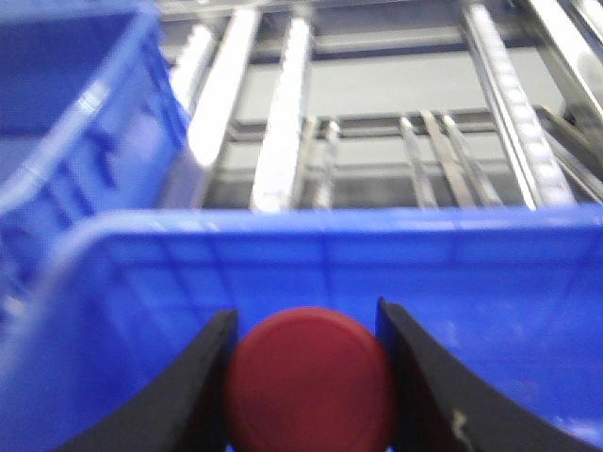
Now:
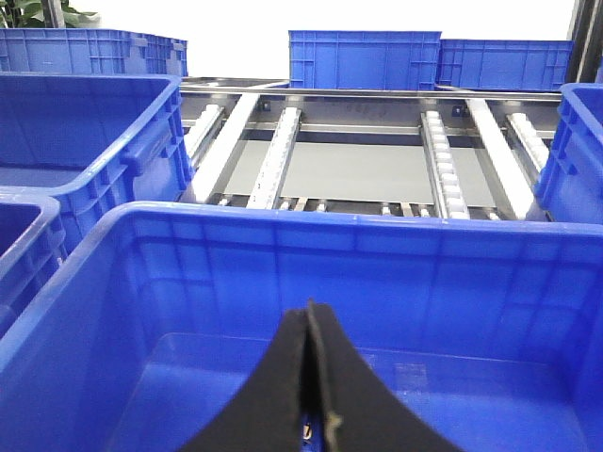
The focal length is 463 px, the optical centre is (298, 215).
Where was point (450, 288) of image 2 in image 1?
[593, 299]
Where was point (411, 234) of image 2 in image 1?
[543, 238]
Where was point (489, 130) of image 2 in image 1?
[557, 24]
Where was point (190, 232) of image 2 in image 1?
[195, 254]
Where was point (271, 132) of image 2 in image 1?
[278, 51]
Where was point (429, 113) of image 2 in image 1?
[473, 8]
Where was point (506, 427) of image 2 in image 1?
out of view
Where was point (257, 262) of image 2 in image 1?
[299, 284]
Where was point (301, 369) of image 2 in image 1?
on the gripper
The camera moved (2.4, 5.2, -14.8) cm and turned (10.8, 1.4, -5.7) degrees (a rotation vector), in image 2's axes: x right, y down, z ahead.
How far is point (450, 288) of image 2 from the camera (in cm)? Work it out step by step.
Match in image 1: (593, 299)
Lens distortion: small
Without the rotation = (593, 299) rotated by (-10.8, -1.4, 5.7) degrees = (580, 422)
Parallax in y = 422 − 288 = 134 px
Pixels from centre = 422 − 215 = 207 px
Depth = (focal length × move down − pixels from centre × move ahead) ÷ parallax = (463 × 5.2 − 207 × (-14.8)) ÷ 134 = (2407.6 − (-3063.6)) ÷ 134 = 5471.2 ÷ 134 = 40.8 cm
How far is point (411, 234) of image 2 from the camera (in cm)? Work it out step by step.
Match in image 1: (543, 238)
Lens distortion: small
Without the rotation = (543, 238) rotated by (-10.8, -1.4, 5.7) degrees = (528, 351)
Parallax in x = 528 − 411 = 117 px
Pixels from centre = 528 − 298 = 230 px
Depth = (focal length × move right − pixels from centre × move ahead) ÷ parallax = (463 × 2.4 − 230 × (-14.8)) ÷ 117 = (1111.2 − (-3404)) ÷ 117 = 4515.2 ÷ 117 = 38.6 cm
